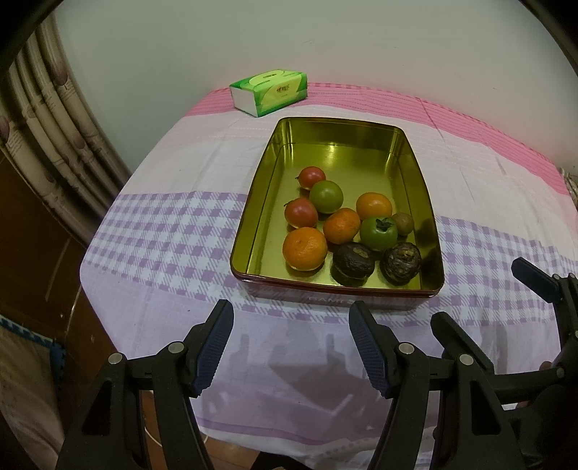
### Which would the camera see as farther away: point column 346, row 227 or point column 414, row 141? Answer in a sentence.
I think point column 414, row 141.

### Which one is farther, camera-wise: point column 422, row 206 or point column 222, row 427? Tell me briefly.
Probably point column 422, row 206.

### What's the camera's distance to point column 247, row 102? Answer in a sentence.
Point column 247, row 102 sits about 36.0 cm away.

